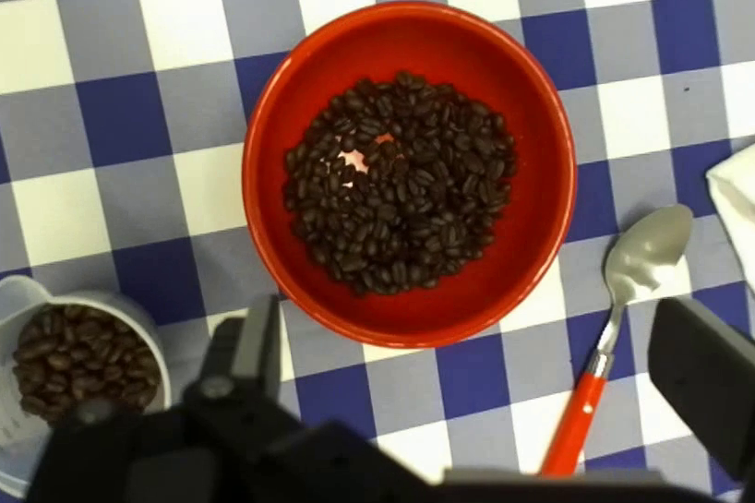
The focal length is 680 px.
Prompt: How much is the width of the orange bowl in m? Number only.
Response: 0.163

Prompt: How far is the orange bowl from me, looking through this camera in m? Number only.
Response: 0.352

